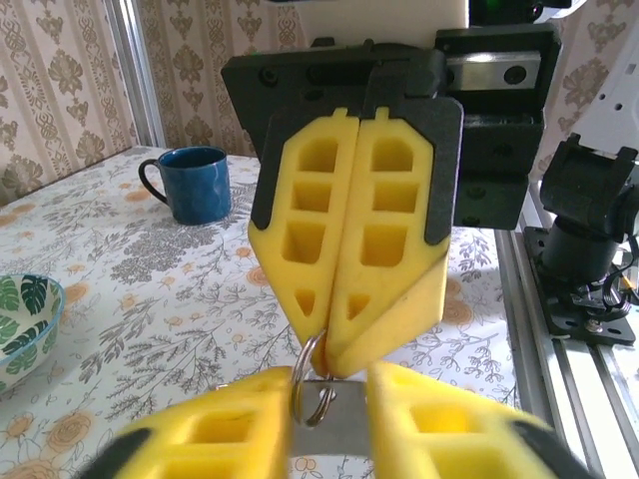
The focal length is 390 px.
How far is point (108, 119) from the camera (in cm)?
76.4
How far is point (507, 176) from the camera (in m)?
0.133
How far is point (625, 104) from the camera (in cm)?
32.1
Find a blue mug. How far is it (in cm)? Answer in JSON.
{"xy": [194, 172], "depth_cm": 48.3}
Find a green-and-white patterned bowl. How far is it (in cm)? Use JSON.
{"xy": [32, 298], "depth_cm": 34.3}
